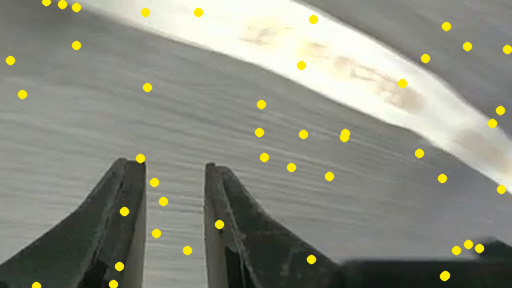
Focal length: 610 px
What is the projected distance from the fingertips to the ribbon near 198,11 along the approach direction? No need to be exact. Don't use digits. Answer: Fifty-one millimetres.
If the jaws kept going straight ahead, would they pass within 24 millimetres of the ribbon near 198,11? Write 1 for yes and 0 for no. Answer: 1
